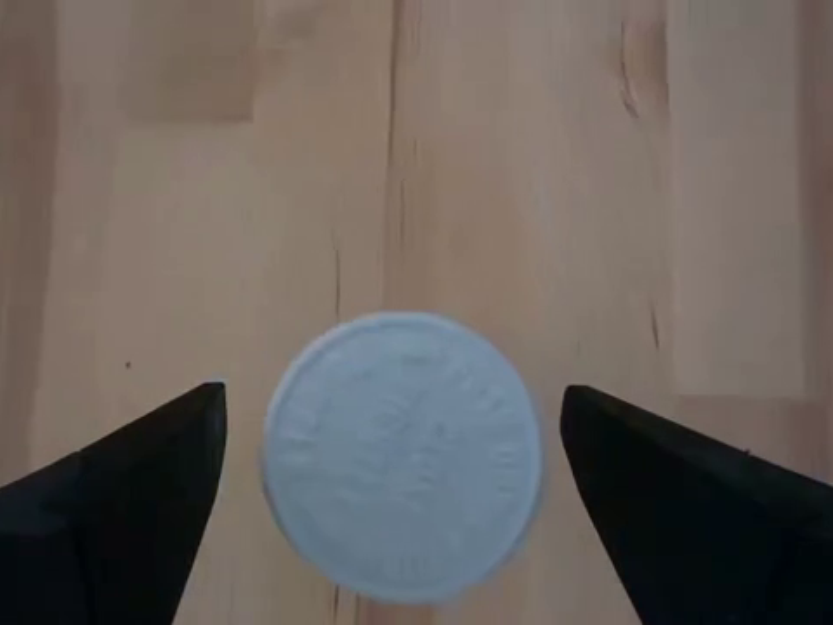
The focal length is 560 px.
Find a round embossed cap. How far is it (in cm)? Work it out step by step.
Pixel: (403, 460)
Opposite edges: (264, 458), (540, 458)
Size in pixels = 540 - 264 = 276 px
Physical size ≈ 4.1 cm
Depth = focal length · physical size / size in pixels = 560 · 4.1 / 276 = 8.3 cm
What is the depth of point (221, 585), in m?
0.173
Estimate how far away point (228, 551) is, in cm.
17.4
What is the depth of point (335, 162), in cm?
18.8
